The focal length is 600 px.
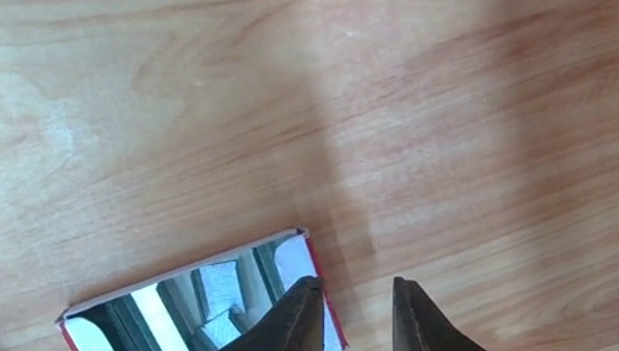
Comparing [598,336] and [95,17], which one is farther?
[598,336]

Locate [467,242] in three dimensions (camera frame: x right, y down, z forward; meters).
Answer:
(0.048, 0.020, 0.176)

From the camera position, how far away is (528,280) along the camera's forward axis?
0.181m

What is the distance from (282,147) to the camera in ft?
0.546

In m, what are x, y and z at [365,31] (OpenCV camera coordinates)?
(0.015, -0.038, 0.162)

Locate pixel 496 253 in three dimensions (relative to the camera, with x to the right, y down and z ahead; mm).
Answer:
(57, 24, 178)

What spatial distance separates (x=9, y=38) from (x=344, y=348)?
0.391 feet

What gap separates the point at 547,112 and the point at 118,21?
118mm

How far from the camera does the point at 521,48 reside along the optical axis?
0.166m

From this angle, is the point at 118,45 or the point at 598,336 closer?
the point at 118,45

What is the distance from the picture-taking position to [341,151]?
0.168 meters

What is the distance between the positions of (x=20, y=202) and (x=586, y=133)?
15.9cm

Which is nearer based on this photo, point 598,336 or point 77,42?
point 77,42

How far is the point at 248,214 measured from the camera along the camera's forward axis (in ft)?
0.556

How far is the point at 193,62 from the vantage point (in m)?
0.160

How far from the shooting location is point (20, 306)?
170 millimetres

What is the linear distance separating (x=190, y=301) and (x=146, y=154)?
4.2cm

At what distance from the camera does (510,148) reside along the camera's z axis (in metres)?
0.171

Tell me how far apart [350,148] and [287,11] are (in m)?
0.040

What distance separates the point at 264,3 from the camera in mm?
159

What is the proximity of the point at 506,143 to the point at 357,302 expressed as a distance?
64 mm
